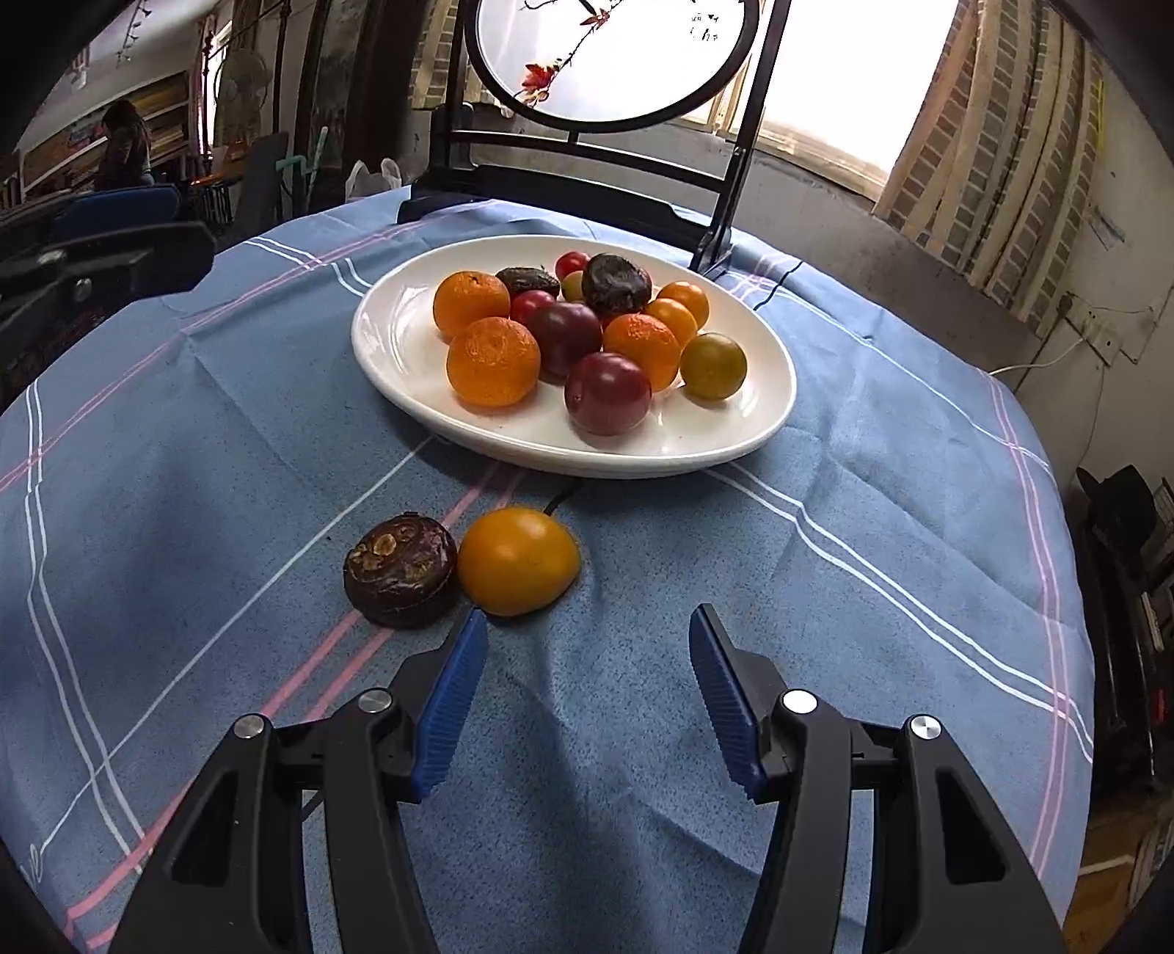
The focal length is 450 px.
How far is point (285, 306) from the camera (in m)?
0.260
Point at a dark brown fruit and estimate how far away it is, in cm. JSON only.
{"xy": [400, 569], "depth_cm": 13.6}
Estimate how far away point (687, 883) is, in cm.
9.9
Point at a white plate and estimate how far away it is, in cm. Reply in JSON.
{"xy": [396, 352], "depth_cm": 22.1}
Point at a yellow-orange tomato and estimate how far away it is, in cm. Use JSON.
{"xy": [517, 559], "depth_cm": 13.9}
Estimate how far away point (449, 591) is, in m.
0.144
